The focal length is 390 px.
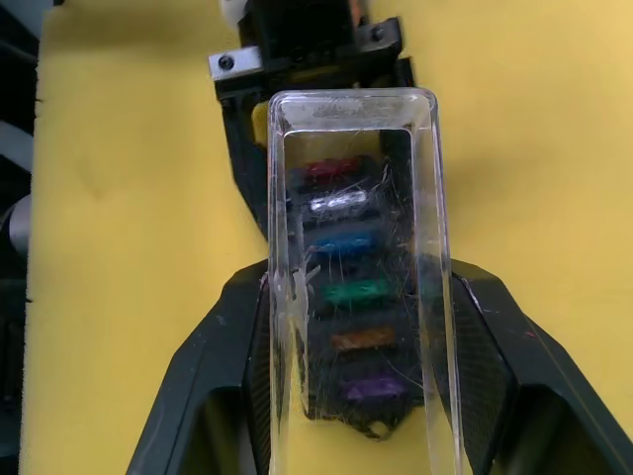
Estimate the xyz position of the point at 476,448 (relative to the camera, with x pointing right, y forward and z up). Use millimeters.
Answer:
(29, 69, -39)

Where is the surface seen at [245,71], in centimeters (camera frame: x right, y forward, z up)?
(-2.8, 14.5, 6.3)

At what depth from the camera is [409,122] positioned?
0.10 meters

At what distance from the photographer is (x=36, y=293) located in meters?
0.18

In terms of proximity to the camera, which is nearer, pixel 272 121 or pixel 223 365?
pixel 223 365

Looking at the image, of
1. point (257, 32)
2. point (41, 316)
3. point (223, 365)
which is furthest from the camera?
point (41, 316)

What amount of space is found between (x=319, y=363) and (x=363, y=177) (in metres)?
0.06

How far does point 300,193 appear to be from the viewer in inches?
4.62

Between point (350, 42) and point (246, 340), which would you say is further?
point (350, 42)

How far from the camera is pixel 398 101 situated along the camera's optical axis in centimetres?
9.4

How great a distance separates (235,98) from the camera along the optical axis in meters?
0.16

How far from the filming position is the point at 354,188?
11.5 cm

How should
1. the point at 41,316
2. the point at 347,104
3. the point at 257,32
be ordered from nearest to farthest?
1. the point at 347,104
2. the point at 257,32
3. the point at 41,316

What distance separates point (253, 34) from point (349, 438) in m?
0.15

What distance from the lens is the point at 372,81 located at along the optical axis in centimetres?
17.0

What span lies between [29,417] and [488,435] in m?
0.18

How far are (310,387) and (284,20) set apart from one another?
121mm

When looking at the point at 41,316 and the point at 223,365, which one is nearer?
the point at 223,365

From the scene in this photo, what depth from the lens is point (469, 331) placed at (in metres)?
0.07

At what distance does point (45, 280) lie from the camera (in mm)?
178

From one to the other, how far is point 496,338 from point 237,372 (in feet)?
0.14

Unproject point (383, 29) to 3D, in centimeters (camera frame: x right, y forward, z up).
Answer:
(2.4, 14.3, 7.8)

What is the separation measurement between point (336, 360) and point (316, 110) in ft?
0.22
